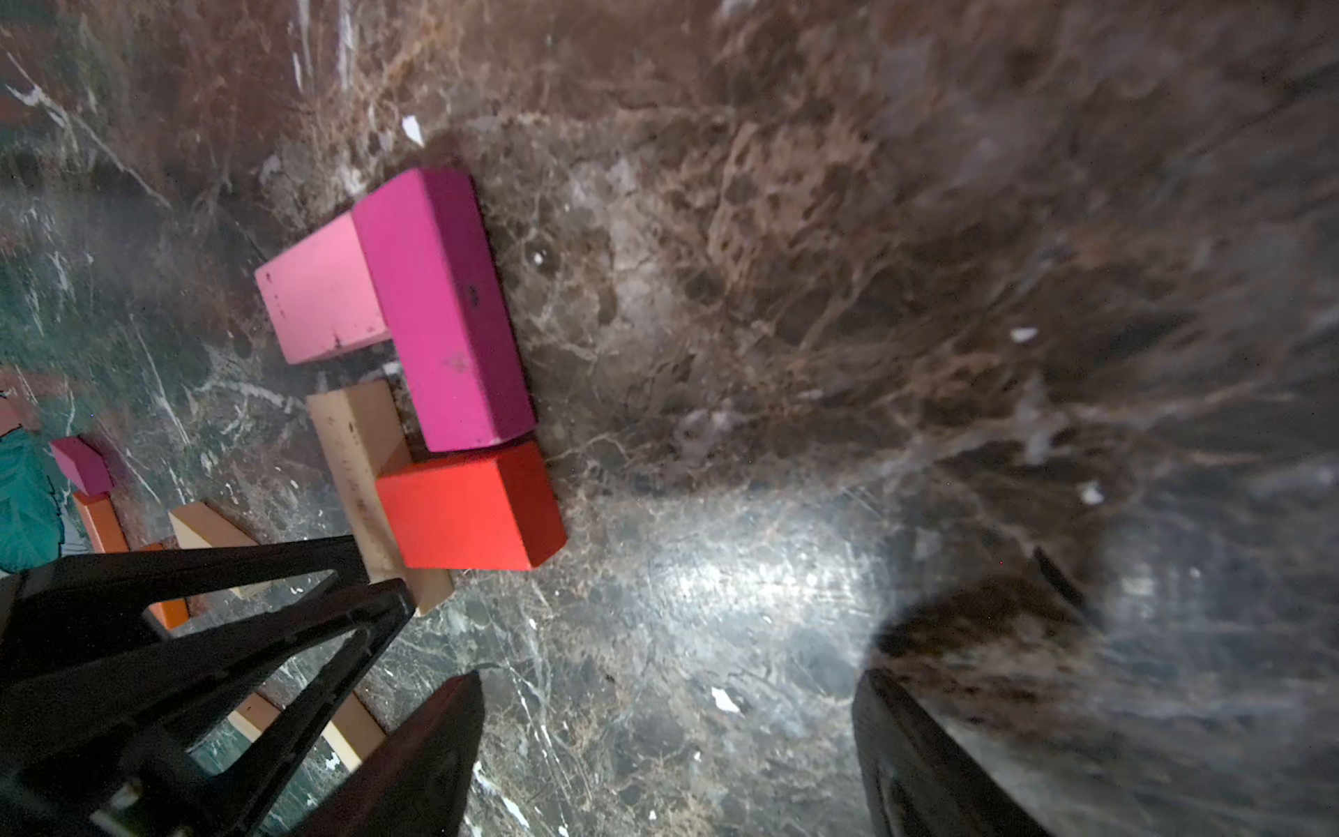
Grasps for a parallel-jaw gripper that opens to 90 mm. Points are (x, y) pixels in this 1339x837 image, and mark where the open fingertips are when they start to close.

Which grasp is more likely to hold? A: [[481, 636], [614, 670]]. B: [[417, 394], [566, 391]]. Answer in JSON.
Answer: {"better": "B", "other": "misses"}

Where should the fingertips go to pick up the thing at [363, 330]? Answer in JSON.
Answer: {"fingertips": [[408, 406], [470, 633]]}

